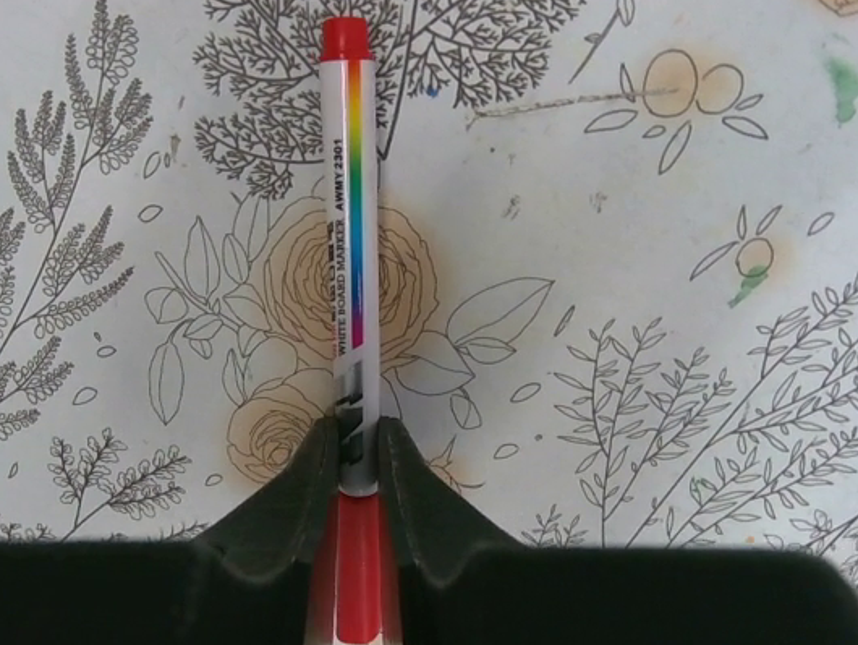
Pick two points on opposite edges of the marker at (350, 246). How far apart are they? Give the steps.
Real size ≈ 14.4 cm
Opposite edges: (346, 16), (359, 642)
Size in pixels = √((359 - 346)² + (642 - 16)²) = 626 px
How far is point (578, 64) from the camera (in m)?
0.126
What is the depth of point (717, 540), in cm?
15.8
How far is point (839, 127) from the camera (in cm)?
12.8
